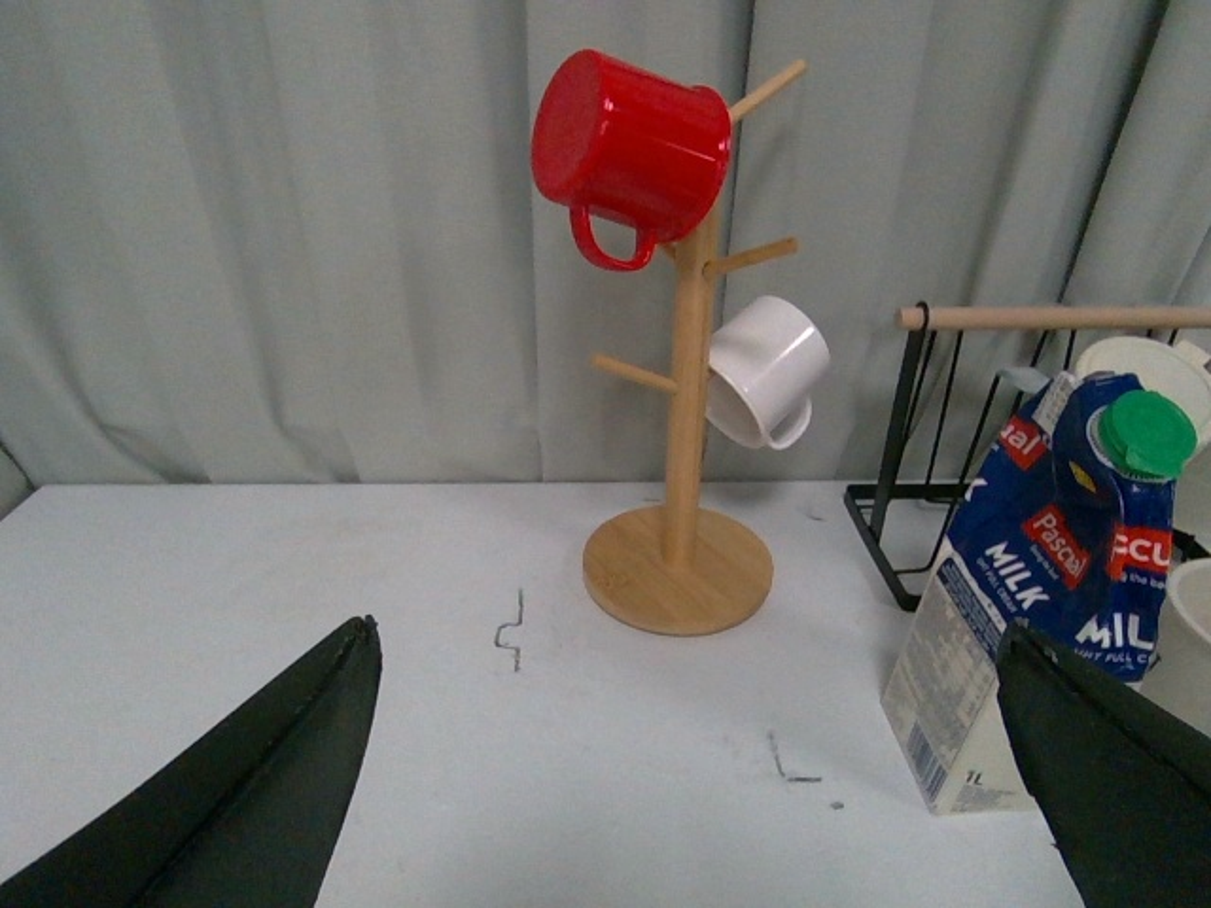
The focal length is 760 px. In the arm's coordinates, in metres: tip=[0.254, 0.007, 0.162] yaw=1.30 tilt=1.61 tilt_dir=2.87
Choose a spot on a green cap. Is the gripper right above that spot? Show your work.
Green cap: at (1145, 434)
Going straight down, the gripper lands: below the picture
Error right in the picture ≈ 0.181 m
Error up in the picture ≈ 0.156 m
Picture right, in the arm's axes = (cos(yaw), sin(yaw)) = (cos(1.30), sin(1.30)) = (0.267, 0.964)
Picture up, in the arm's axes = (-sin(yaw), cos(yaw)) = (-0.964, 0.267)
Move = error right × picture right + error up × picture up = 0.181 × (0.267, 0.964) + 0.156 × (-0.964, 0.267) = (-0.102, 0.216) m
Goal = tip + move = (0.254, 0.007) + (-0.102, 0.216) = (0.152, 0.223) m
Length of the move = √((-0.102)² + 0.216²) = 0.239 m
Lined up (within 0.02 m)? 0.239 ≥ 0.02, so no
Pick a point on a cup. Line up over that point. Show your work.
Cup: at (771, 350)
Going straight down, the gripper lands: below the picture
Error right in the picture ≈ 0.090 m
Error up in the picture ≈ 0.336 m
Picture right, in the arm's axes = (cos(yaw), sin(yaw)) = (cos(1.30), sin(1.30)) = (0.267, 0.964)
Picture up, in the arm's axes = (-sin(yaw), cos(yaw)) = (-0.964, 0.267)
Move = error right × picture right + error up × picture up = 0.090 × (0.267, 0.964) + 0.336 × (-0.964, 0.267) = (-0.300, 0.176) m
Goal = tip + move = (0.254, 0.007) + (-0.300, 0.176) = (-0.046, 0.183) m
Length of the move = √((-0.300)² + 0.176²) = 0.348 m
Lined up already (within 0.02 m)? 0.348 ≥ 0.02, so no
